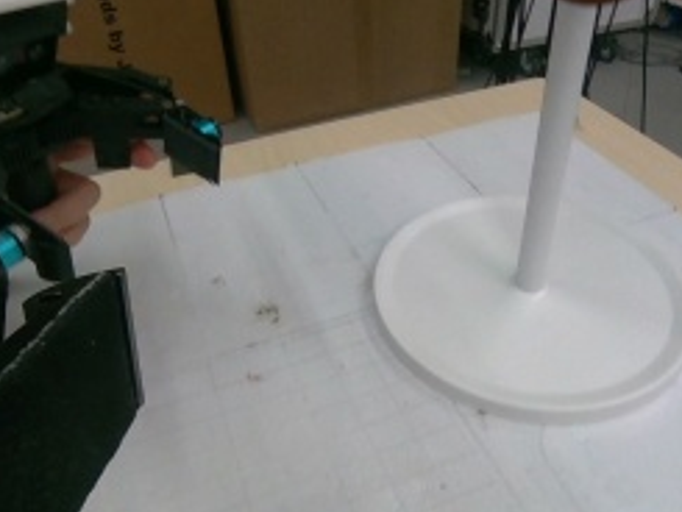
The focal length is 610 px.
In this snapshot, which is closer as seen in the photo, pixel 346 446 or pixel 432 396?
pixel 346 446

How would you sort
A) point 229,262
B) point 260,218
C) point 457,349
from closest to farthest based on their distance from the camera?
1. point 457,349
2. point 229,262
3. point 260,218

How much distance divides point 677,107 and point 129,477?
213.0 centimetres

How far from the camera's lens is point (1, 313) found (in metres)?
0.437

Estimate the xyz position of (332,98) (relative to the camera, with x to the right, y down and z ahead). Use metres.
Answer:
(-0.025, -0.508, 1.966)

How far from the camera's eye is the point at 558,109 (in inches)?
12.22

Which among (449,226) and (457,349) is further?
(449,226)

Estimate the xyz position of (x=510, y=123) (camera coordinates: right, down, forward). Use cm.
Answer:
(16.9, -13.1, 59.6)

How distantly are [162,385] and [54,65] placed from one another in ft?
0.613

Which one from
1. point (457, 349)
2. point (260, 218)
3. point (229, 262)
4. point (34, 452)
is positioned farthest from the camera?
point (260, 218)

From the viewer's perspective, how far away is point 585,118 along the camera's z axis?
2.048 ft

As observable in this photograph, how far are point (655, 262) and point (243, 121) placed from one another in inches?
67.84

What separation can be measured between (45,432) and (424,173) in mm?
486

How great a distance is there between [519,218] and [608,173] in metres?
0.121

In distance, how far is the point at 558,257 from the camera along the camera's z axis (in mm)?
419

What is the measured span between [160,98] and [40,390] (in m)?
0.285

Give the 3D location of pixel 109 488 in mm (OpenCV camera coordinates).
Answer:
(-120, 121, 314)

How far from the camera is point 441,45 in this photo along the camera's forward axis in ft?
6.579

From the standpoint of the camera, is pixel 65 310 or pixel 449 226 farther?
pixel 449 226

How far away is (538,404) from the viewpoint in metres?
0.323

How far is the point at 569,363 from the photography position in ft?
1.131

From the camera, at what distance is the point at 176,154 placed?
1.080ft

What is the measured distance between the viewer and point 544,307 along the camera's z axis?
1.252 ft
